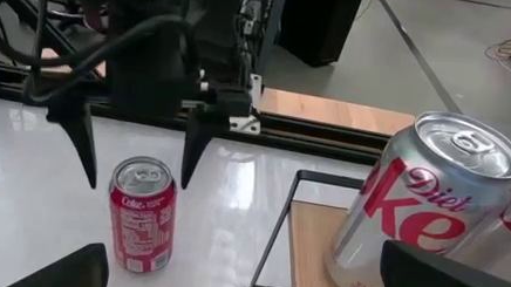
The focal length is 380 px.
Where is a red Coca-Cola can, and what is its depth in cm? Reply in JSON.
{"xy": [142, 184], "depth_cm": 34.8}
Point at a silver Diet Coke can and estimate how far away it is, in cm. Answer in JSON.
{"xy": [449, 168], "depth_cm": 17.8}
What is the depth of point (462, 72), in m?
3.075
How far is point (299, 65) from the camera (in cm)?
281.3
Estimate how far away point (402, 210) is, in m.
0.198
